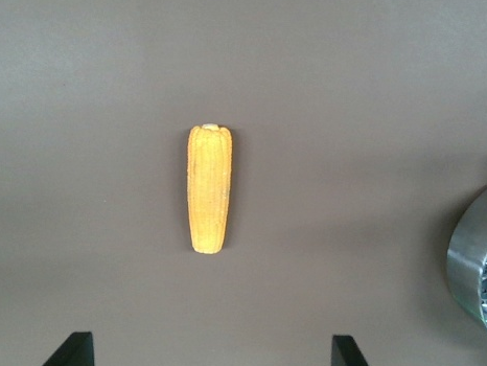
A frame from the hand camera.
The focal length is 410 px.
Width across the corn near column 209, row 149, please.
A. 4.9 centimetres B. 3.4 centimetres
A. 4.9 centimetres

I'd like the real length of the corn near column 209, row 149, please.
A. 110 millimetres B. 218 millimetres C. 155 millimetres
C. 155 millimetres

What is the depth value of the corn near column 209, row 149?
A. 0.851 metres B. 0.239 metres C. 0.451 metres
C. 0.451 metres

